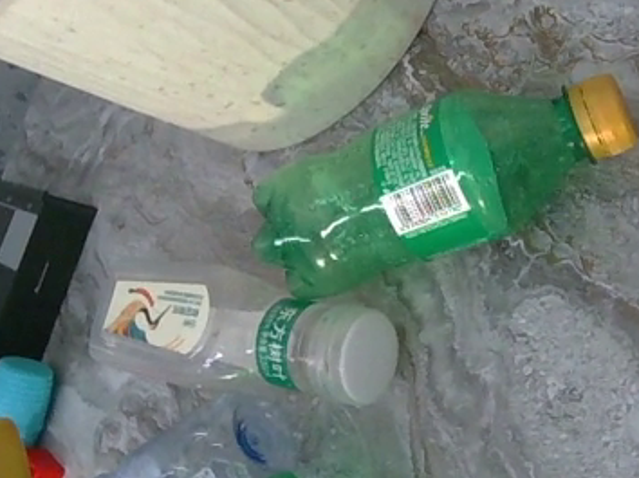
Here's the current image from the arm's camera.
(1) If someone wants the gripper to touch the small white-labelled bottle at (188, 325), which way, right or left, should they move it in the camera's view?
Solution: left
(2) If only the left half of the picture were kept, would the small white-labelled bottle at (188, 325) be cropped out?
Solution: no
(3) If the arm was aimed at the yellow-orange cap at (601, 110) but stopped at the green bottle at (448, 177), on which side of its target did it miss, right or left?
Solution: left
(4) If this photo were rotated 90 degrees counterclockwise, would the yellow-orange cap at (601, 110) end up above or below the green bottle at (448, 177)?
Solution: above
